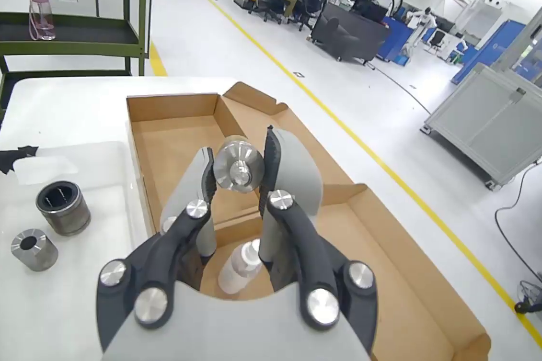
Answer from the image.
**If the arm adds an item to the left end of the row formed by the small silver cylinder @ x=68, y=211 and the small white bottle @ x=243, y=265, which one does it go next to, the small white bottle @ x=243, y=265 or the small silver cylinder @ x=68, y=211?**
The small silver cylinder

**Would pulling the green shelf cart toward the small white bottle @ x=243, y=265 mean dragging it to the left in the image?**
No

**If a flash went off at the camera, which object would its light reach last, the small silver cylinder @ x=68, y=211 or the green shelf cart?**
The green shelf cart

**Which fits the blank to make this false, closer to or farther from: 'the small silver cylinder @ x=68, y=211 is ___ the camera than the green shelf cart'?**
Farther from

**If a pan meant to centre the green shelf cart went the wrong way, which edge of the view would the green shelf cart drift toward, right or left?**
Left

